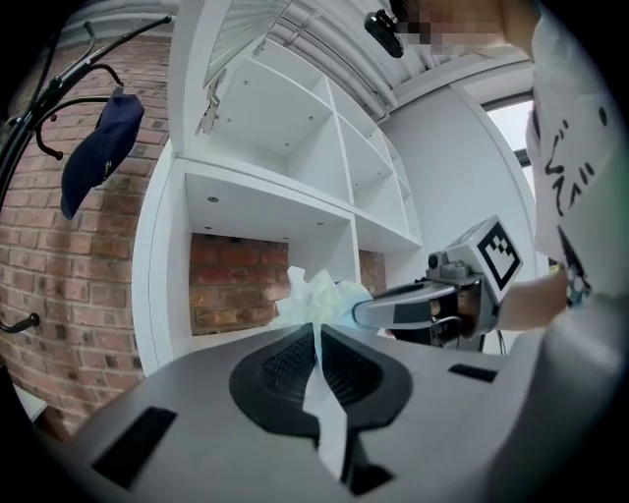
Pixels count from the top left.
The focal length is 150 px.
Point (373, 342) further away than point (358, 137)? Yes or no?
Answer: no
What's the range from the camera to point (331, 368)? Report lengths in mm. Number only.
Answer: 85
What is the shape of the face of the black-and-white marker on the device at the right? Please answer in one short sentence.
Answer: The face of the marker is square.
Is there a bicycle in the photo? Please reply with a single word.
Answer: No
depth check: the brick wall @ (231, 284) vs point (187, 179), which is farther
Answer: brick wall @ (231, 284)
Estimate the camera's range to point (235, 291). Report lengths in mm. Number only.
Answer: 391
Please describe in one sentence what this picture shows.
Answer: A fisheye view shows a gripper holding a pale, crumpled piece of thin material in front of white shelving, with exposed brick, a hanging cap, and a partly visible person holding another device nearby.
